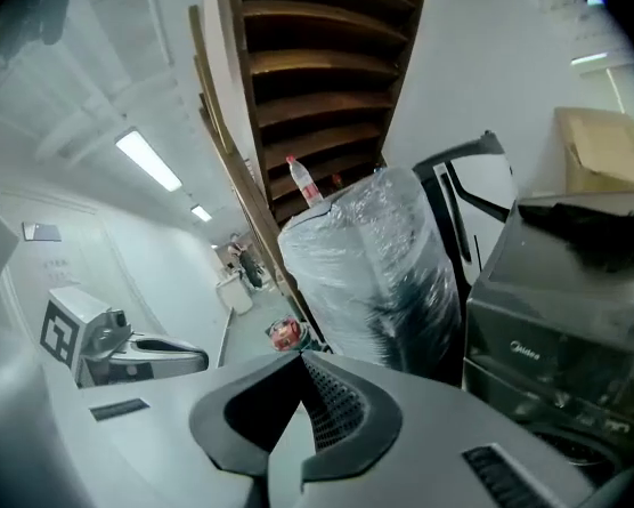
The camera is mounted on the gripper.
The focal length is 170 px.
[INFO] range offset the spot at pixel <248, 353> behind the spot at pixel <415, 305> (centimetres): 128.6
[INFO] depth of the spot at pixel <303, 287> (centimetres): 83.6
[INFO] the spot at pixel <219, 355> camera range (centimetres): 187.7
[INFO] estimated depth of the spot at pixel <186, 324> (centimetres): 164.4
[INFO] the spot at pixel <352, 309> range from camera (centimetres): 58.8
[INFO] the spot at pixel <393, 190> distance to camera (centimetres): 51.4
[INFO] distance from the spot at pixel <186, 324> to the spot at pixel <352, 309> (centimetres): 208.9
